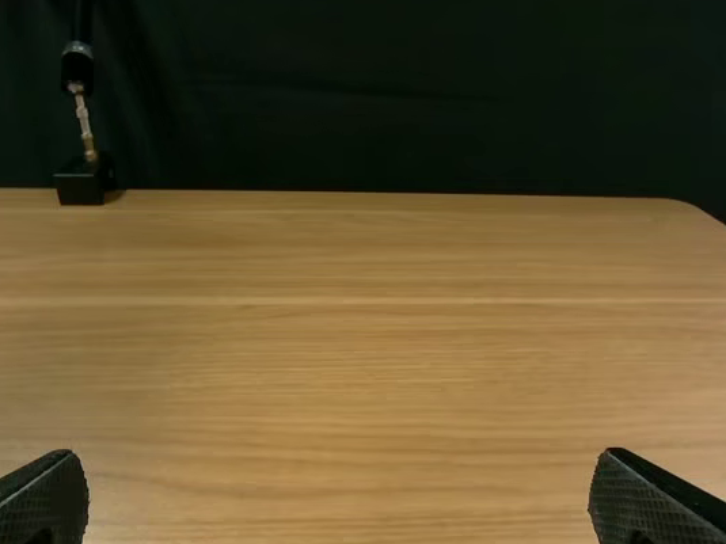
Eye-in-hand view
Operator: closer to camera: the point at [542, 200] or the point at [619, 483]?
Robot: The point at [619, 483].
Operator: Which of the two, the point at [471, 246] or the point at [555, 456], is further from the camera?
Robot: The point at [471, 246].
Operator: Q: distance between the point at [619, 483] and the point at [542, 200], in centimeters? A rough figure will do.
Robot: About 59 centimeters.
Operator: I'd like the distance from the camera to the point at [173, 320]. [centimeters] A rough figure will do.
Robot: About 38 centimeters.
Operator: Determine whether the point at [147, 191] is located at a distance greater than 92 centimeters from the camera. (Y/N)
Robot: N.
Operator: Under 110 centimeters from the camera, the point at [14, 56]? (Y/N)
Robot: Y.
